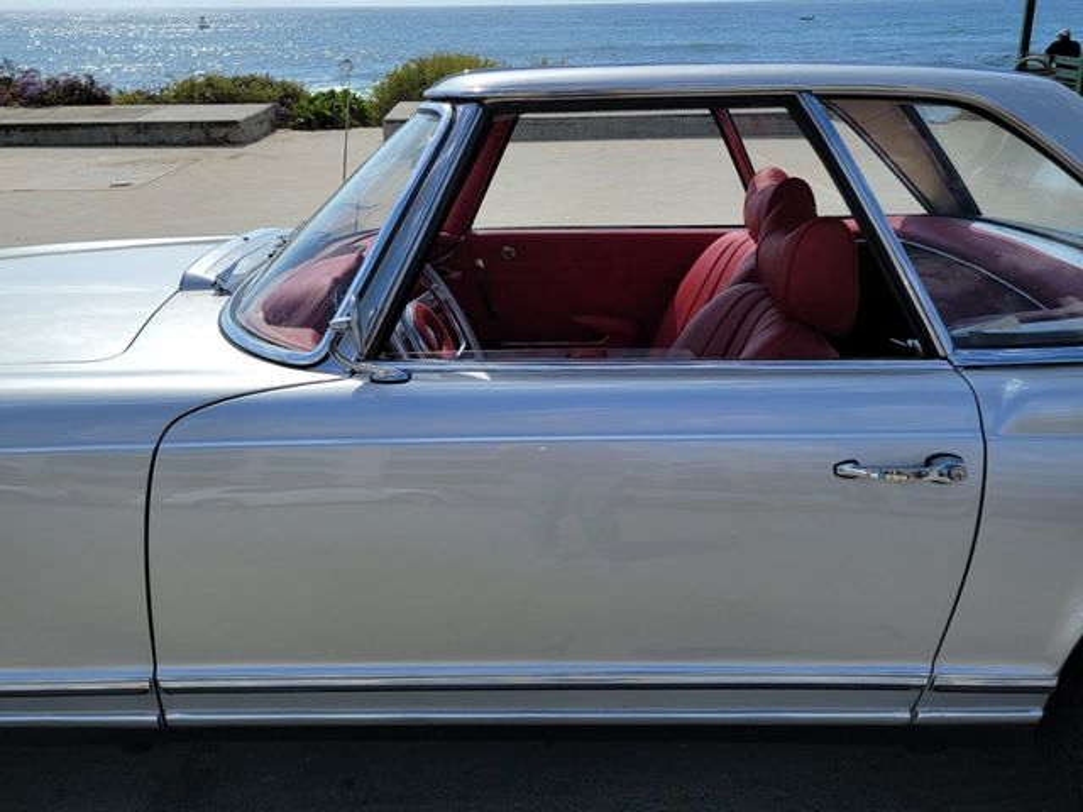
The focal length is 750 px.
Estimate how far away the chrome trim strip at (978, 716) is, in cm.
117.5
